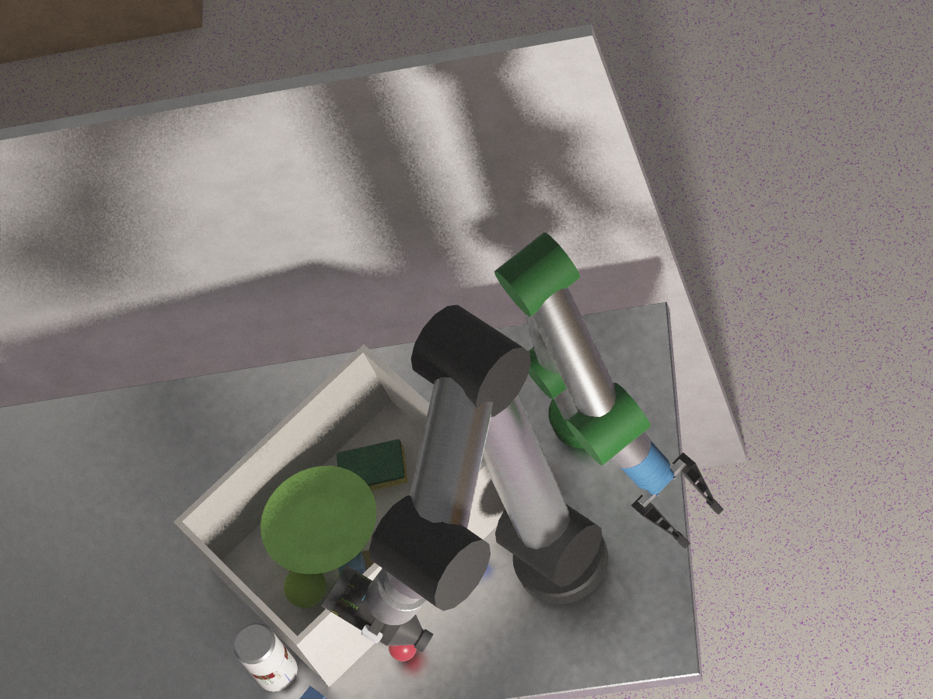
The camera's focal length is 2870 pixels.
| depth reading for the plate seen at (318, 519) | 4.40 m. |
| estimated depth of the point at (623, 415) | 3.96 m. |
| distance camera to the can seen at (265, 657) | 4.27 m. |
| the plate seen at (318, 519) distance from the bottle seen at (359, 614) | 0.46 m. |
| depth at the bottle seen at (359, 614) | 3.96 m. |
